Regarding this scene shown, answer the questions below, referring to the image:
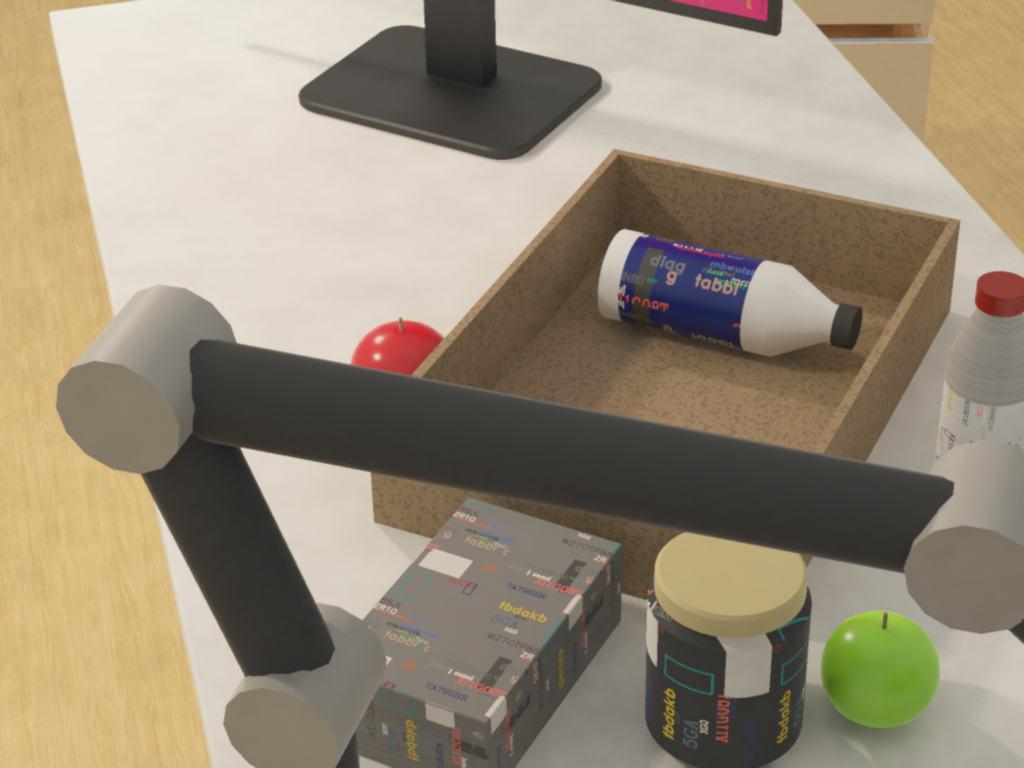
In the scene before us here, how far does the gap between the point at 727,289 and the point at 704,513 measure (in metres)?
0.553

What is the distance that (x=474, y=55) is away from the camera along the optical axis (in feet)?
5.882

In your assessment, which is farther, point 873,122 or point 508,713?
point 873,122

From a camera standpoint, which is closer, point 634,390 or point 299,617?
point 299,617

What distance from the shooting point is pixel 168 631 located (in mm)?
2503

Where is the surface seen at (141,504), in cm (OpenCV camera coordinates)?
(-46.6, 15.2, 270.4)

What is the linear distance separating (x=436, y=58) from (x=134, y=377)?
0.966 metres

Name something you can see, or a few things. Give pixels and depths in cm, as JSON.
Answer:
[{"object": "bottle", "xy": [719, 297], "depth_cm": 144.9}, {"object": "jar", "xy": [726, 651], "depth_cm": 110.0}]

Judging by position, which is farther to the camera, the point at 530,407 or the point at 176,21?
the point at 176,21

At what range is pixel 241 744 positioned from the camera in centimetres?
99.9

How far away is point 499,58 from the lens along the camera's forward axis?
6.075ft

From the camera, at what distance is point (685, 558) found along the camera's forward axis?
1.131 metres

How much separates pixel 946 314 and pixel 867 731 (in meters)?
0.429

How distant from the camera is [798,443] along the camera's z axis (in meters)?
1.395

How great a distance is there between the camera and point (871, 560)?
3.013 ft

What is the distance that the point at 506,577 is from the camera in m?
1.202

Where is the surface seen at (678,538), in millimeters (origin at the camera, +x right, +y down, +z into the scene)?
(89, 82, 1145)

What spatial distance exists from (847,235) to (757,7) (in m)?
0.210
